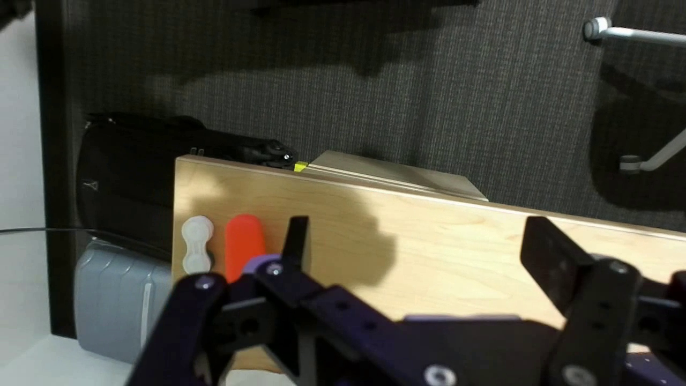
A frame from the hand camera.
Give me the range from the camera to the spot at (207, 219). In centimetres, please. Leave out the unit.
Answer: 41.4
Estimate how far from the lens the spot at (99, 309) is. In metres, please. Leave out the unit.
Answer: 1.127
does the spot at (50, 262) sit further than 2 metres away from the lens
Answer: No
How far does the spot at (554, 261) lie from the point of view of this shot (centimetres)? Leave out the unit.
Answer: 13.8
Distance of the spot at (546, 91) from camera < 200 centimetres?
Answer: Yes
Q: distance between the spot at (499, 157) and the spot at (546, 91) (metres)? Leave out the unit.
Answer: 0.211
